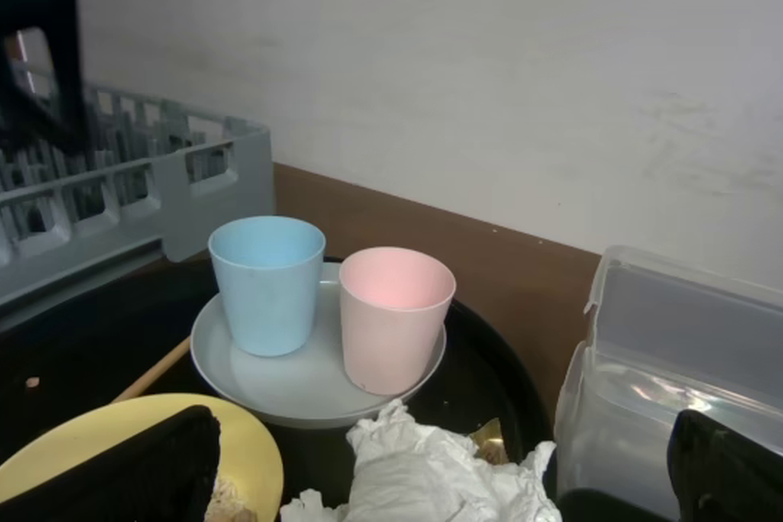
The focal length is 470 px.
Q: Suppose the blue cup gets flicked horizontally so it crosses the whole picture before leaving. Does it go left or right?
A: right
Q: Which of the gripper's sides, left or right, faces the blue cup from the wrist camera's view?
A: left
